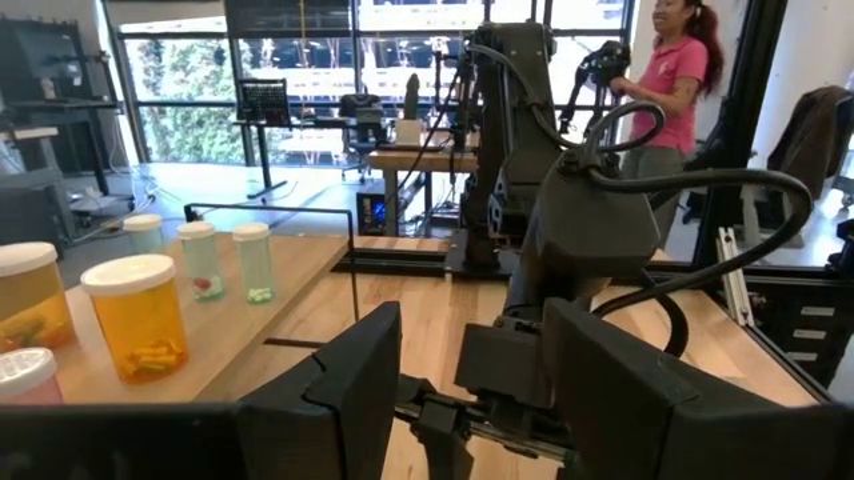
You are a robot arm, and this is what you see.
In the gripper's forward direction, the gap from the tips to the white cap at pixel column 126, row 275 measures 12cm.
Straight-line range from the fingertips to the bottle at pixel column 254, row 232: 27cm.
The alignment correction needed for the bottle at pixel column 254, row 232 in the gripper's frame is 15cm left and 5cm down.
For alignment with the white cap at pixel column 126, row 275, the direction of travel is left.
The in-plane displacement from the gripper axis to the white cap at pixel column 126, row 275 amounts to 18cm left and 4cm down.
